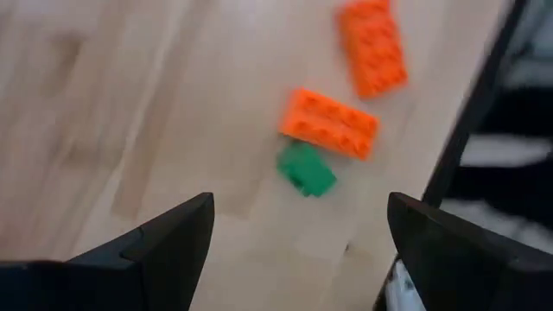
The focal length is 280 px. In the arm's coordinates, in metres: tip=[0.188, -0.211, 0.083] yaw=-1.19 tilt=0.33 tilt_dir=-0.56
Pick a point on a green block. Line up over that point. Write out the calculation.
Green block: at (302, 165)
Where the gripper would land: (257, 165)
Error right in the image ≈ 0.026 m
Error up in the image ≈ 0.003 m
Image right, in the arm's axes = (cos(yaw), sin(yaw)) = (cos(-1.19), sin(-1.19)) = (0.372, -0.928)
Image up, in the arm's axes = (-sin(yaw), cos(yaw)) = (0.928, 0.372)
Move = error right × image right + error up × image up = 0.026 × (0.372, -0.928) + 0.003 × (0.928, 0.372) = (0.012, -0.023) m
Goal = tip + move = (0.188, -0.211) + (0.012, -0.023) = (0.200, -0.234) m
Distance to move = √(0.012² + (-0.023)²) = 0.026 m
Already lined up (within 0.02 m)? 0.026 ≥ 0.02, so no
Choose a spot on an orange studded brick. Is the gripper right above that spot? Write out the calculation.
Orange studded brick: at (321, 121)
Where the gripper would land: (257, 165)
Error right in the image ≈ 0.037 m
Error up in the image ≈ 0.031 m
Image right, in the arm's axes = (cos(yaw), sin(yaw)) = (cos(-1.19), sin(-1.19)) = (0.372, -0.928)
Image up, in the arm's axes = (-sin(yaw), cos(yaw)) = (0.928, 0.372)
Move = error right × image right + error up × image up = 0.037 × (0.372, -0.928) + 0.031 × (0.928, 0.372) = (0.043, -0.023) m
Goal = tip + move = (0.188, -0.211) + (0.043, -0.023) = (0.231, -0.234) m
Distance to move = √(0.043² + (-0.023)²) = 0.049 m
Lined up (within 0.02 m)? 0.049 ≥ 0.02, so no
